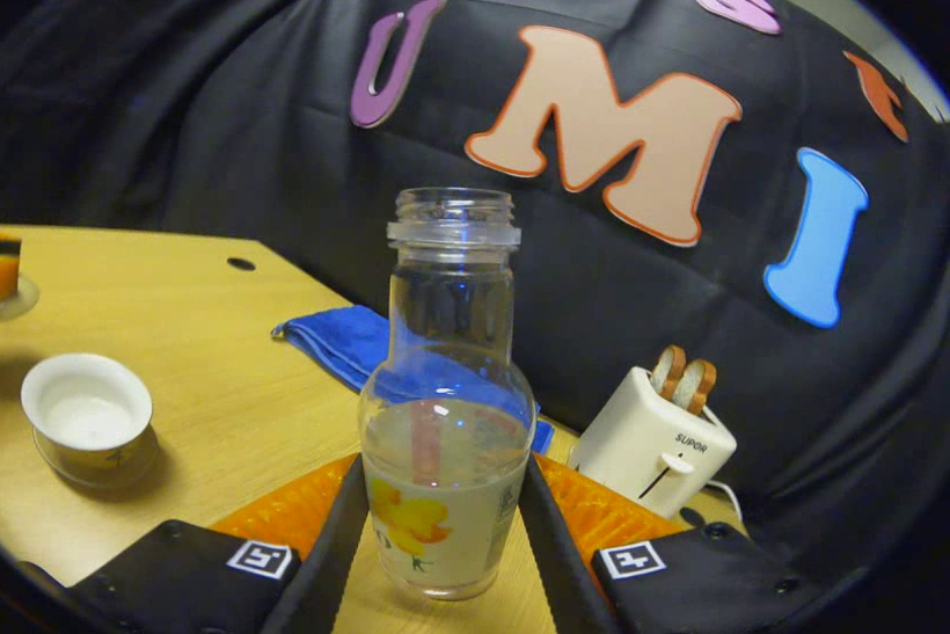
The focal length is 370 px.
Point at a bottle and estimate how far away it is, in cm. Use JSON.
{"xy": [446, 409], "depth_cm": 8.9}
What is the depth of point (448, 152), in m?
0.52
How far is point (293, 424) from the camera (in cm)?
28.0
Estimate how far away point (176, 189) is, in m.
0.59
